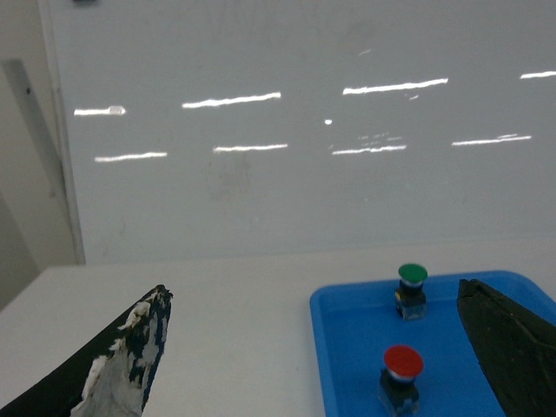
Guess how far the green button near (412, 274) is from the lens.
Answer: About 18.3 in.
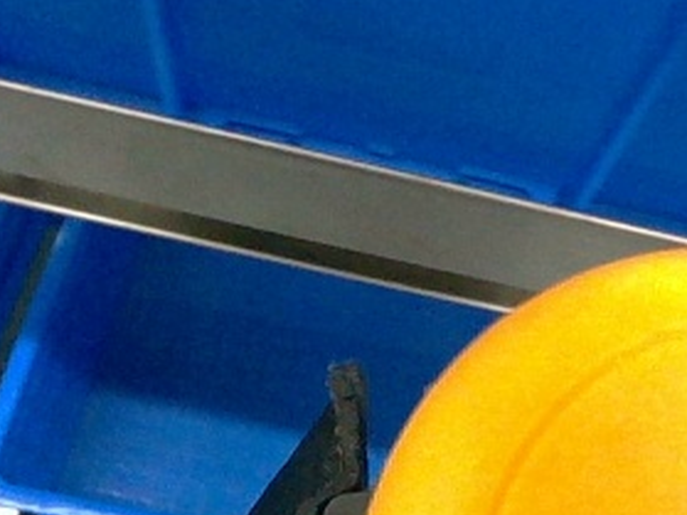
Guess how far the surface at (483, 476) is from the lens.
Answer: About 2.7 in.
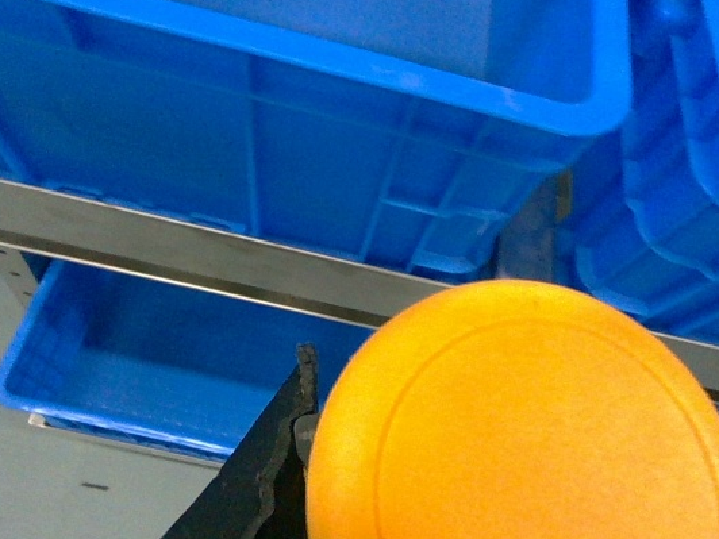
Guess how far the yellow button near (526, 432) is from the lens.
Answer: About 2.7 in.
